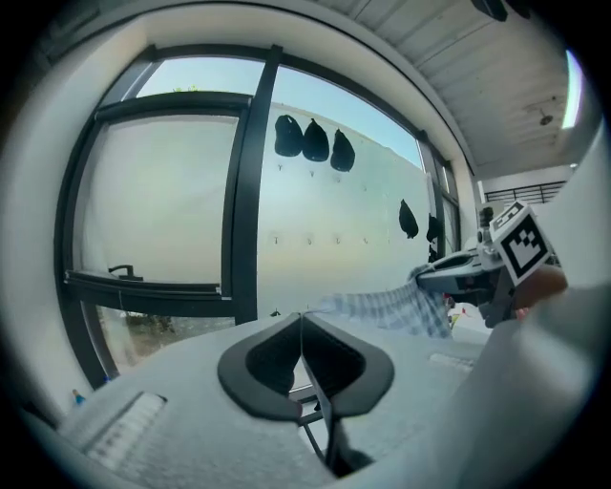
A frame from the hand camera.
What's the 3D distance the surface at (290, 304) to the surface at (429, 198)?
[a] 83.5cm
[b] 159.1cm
[b]
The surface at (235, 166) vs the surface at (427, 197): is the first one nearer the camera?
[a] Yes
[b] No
[a]
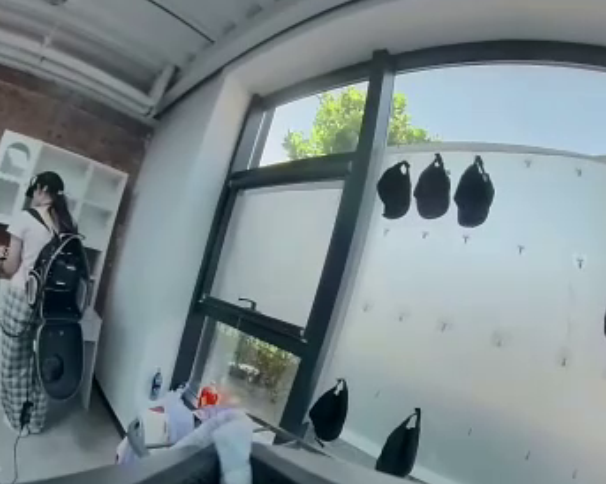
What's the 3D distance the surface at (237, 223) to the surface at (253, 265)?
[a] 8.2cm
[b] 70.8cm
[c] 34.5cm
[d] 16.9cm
[c]
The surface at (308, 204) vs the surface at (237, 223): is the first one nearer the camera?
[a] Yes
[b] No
[a]
